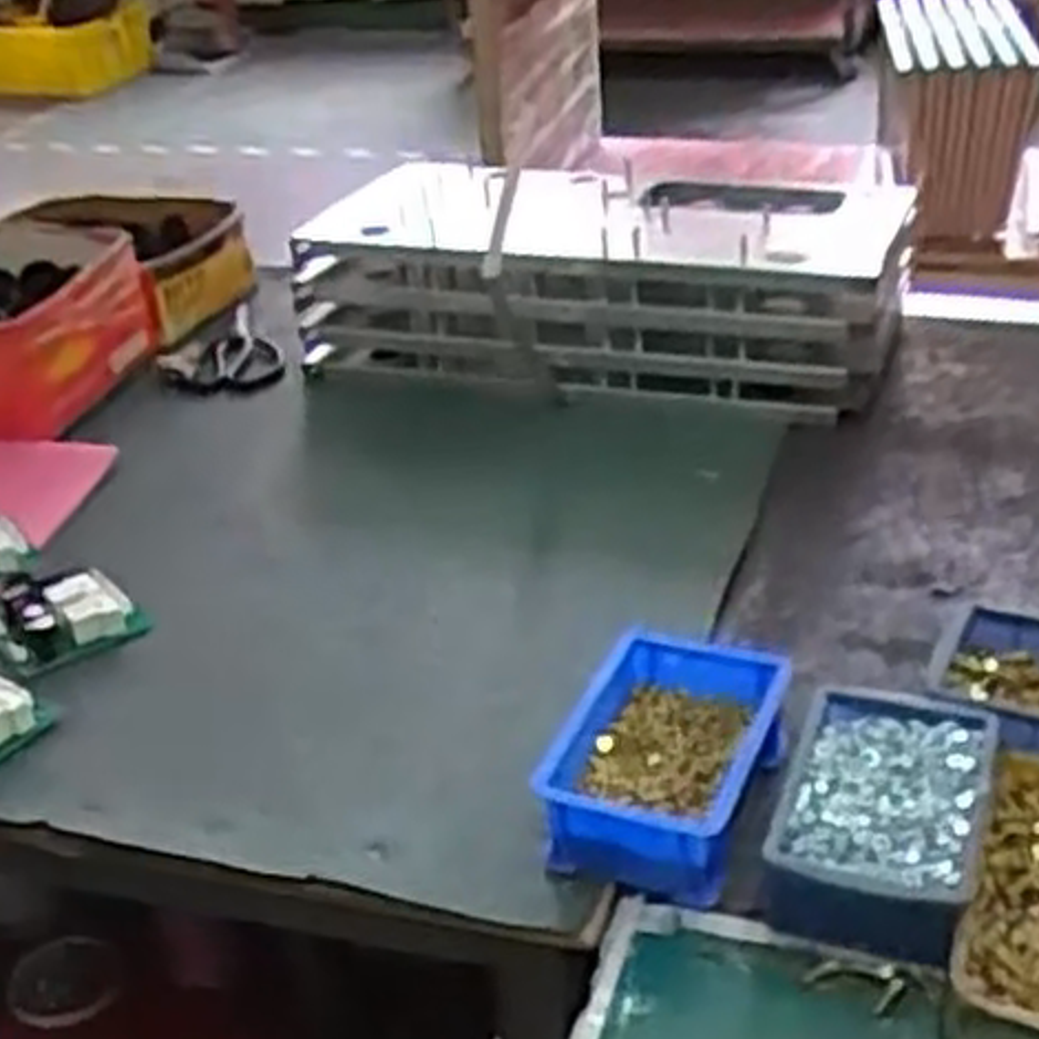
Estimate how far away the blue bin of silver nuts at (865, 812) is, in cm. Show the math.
Edge pixels: (909, 697), (846, 949)
Actual size: about 12.8 cm
Apparent size = sqrt((909 - 846)^2 + (949 - 697)^2) = 260 px
Focal length: about 1550 px
Distance from the camera = focal length * actual size / apparent size = 1550 * 12.8 / 260 = 76.3 cm
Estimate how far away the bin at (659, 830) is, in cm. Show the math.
Edge pixels: (692, 640), (633, 890)
Actual size: about 13.5 cm
Apparent size = sqrt((692 - 633)^2 + (890 - 640)^2) = 257 px
Distance from the camera = focal length * actual size / apparent size = 1550 * 13.5 / 257 = 81.4 cm
